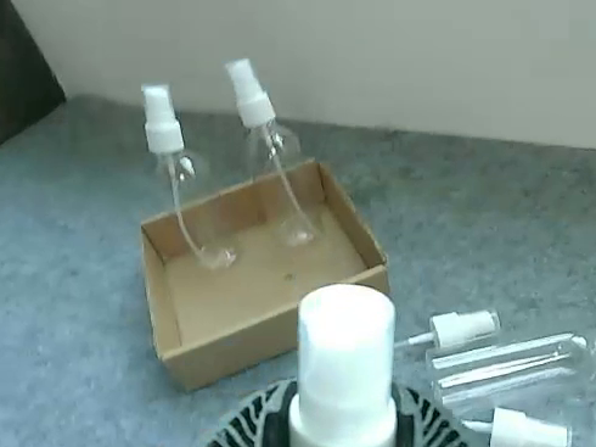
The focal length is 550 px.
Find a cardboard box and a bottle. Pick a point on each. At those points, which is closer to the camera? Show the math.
Cardboard box: at (242, 331), depth ≈ 33.9 cm
Bottle: at (183, 169), depth ≈ 37.9 cm
Comparison: 33.9 < 37.9
Closer to the camera: cardboard box
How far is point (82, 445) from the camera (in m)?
0.349
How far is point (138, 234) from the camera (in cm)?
49.1
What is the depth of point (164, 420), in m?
0.351
